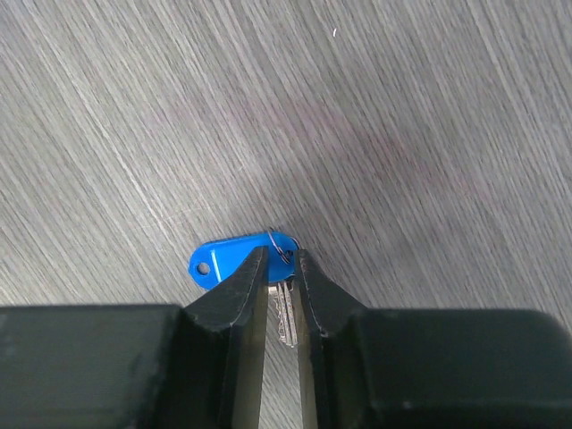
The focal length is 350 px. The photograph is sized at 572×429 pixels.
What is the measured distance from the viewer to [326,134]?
148 millimetres

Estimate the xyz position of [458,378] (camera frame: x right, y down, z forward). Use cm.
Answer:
(1.5, 1.4, 3.0)

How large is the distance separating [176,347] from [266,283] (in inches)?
3.68

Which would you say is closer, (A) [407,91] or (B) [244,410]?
(B) [244,410]

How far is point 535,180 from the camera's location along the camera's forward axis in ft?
0.494

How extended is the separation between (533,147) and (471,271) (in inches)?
2.33

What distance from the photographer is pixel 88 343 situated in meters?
0.032

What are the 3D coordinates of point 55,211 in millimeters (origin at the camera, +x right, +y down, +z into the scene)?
(-103, -1, 154)

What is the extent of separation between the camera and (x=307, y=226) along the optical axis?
6.08 inches

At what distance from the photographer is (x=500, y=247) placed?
15.6 centimetres

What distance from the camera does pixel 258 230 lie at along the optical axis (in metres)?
0.155

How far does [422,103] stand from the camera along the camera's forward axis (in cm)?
14.5

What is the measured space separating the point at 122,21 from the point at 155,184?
67mm

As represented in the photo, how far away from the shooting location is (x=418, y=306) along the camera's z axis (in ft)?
0.527

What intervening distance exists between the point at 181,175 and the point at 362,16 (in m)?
0.099

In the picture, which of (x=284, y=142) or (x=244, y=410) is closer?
(x=244, y=410)

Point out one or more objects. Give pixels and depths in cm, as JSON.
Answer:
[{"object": "small blue-headed key", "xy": [228, 259], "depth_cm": 15.3}]

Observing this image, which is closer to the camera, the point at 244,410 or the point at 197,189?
the point at 244,410
